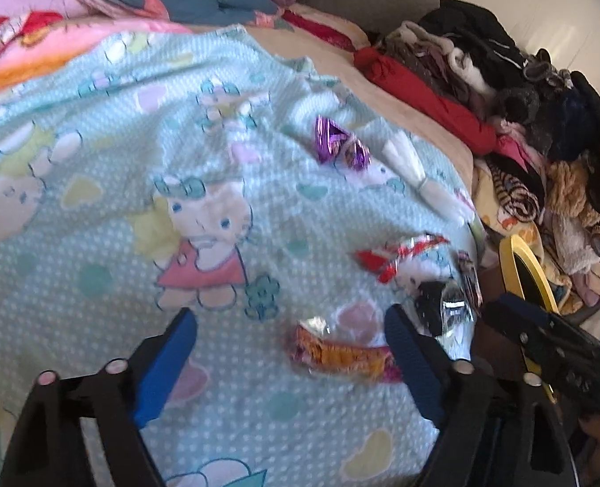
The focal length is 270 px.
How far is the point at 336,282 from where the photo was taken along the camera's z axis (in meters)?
0.185

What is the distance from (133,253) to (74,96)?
203 millimetres

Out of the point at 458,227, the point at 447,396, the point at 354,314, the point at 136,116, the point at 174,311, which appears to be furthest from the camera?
the point at 458,227

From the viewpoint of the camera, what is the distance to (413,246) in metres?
0.218

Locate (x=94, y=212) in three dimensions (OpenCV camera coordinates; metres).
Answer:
(-0.131, -0.020, 0.138)

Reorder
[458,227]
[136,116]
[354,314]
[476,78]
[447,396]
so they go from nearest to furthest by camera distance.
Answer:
[447,396], [354,314], [136,116], [458,227], [476,78]

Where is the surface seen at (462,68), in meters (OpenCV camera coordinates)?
(0.575, -0.604, 0.675)

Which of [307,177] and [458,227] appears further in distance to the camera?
[458,227]

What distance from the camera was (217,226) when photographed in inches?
6.85

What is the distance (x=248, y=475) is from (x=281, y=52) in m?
0.736

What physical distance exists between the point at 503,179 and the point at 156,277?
1.005 meters

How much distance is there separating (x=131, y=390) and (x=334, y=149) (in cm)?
25.7

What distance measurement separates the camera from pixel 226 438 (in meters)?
0.102

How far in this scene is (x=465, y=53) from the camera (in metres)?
0.667

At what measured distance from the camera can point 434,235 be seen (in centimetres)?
23.1

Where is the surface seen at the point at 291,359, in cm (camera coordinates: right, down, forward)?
(-0.4, 6.3, 13.9)

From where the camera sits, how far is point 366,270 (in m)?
0.199

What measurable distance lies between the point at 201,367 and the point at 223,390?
1.6 centimetres

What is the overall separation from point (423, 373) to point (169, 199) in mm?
171

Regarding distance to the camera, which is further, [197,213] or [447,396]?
[197,213]

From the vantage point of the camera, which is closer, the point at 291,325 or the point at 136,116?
the point at 291,325

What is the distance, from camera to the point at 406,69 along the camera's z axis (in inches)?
25.68

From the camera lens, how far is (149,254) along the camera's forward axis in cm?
14.2
